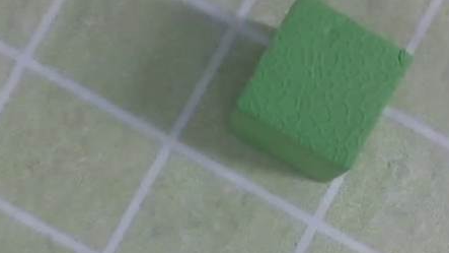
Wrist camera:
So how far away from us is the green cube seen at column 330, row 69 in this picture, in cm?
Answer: 23.6 cm.
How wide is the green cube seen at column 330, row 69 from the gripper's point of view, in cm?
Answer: About 3.4 cm, judging by the image.
